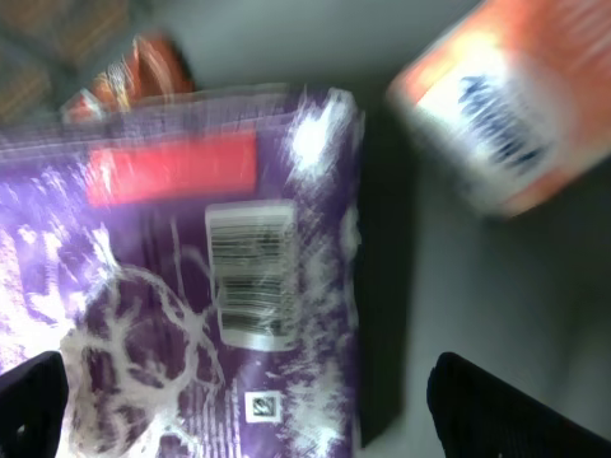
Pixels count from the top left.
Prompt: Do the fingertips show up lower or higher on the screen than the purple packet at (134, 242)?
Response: lower

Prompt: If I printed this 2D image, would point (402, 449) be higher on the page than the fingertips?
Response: no

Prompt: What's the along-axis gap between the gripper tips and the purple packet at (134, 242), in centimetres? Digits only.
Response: 1

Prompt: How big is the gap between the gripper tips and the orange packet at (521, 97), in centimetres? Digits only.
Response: 11

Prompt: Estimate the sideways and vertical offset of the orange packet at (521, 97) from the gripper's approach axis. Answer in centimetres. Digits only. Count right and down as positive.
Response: 8, -5

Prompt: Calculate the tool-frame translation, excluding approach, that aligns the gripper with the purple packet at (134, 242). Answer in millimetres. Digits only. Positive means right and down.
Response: -24, -30

